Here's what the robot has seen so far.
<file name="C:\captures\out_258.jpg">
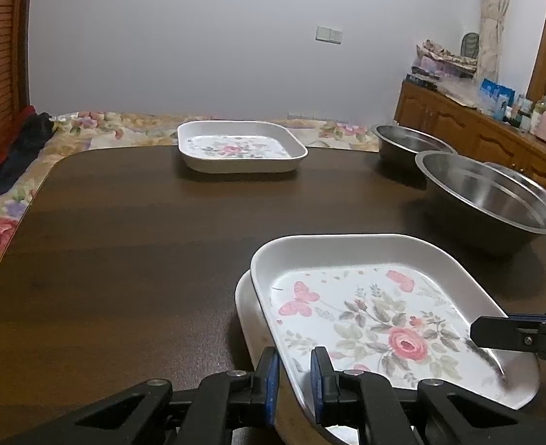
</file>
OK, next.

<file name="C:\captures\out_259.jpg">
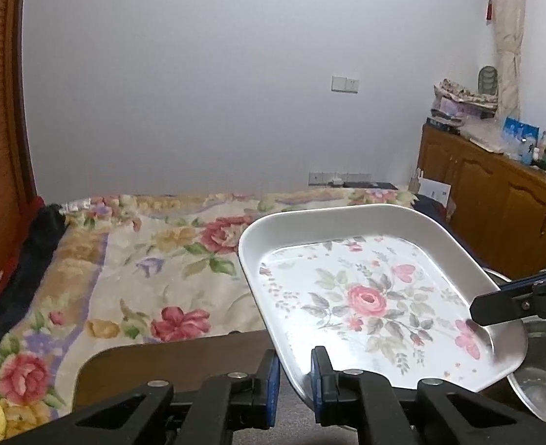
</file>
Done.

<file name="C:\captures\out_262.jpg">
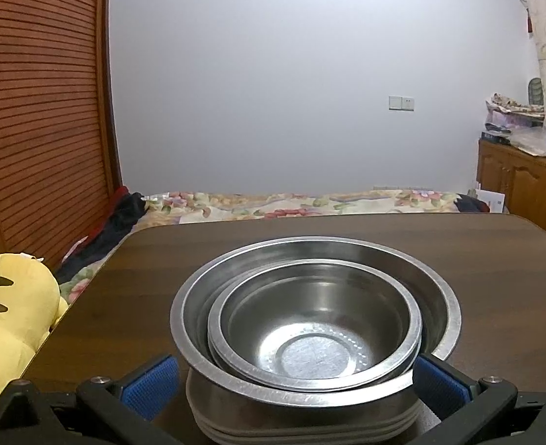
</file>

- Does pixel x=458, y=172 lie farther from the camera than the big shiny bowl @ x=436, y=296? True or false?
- True
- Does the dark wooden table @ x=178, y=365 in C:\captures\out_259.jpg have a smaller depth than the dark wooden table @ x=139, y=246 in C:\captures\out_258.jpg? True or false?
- False
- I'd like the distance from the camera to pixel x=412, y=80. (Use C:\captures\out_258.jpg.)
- 2.13 m
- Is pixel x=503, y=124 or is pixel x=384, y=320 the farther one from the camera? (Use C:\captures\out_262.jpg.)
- Pixel x=503, y=124
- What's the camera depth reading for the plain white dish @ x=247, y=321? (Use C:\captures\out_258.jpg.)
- 0.18 m
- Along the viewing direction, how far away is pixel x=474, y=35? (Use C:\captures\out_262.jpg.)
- 1.91 m
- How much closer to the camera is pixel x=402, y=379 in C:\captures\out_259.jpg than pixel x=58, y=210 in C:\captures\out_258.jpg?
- 0.13 m
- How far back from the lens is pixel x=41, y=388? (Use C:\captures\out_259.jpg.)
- 0.51 m
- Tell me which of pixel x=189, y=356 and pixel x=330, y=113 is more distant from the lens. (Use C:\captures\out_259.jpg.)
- Pixel x=330, y=113
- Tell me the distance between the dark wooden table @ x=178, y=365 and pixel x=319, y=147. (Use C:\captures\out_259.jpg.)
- 1.91 m
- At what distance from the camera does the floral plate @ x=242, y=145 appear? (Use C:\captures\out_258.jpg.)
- 0.46 m
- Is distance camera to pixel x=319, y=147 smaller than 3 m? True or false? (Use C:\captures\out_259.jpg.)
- True
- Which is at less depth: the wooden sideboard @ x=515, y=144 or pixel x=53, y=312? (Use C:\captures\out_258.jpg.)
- Pixel x=53, y=312
